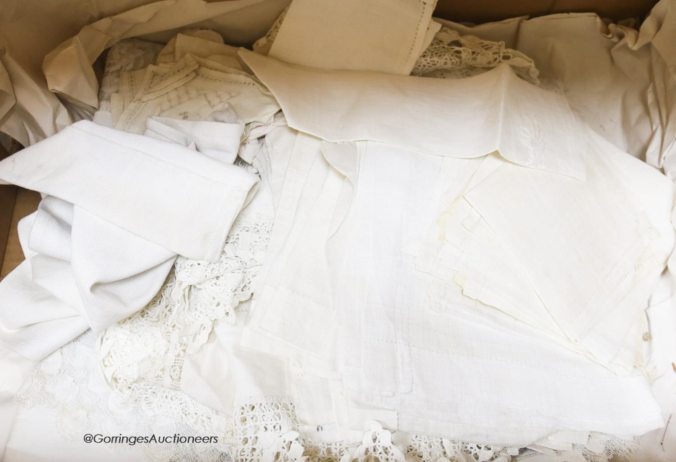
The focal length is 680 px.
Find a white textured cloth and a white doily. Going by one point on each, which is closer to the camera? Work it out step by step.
White textured cloth: pixel (439, 111), depth ~ 63.9 cm
White doily: pixel (446, 55), depth ~ 70.6 cm
Comparison: 63.9 < 70.6
Closer to the camera: white textured cloth
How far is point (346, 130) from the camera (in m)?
0.61
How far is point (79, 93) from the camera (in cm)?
64.3
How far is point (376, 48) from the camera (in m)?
0.69
